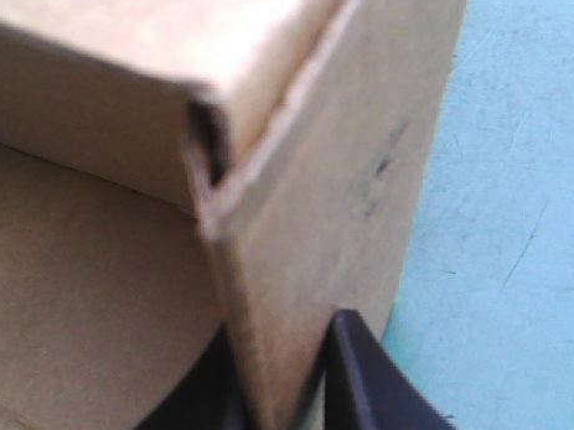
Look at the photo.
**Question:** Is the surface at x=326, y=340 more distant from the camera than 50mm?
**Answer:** Yes.

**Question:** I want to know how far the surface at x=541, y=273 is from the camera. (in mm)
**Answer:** 245mm.

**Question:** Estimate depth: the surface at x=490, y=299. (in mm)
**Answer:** 242mm.

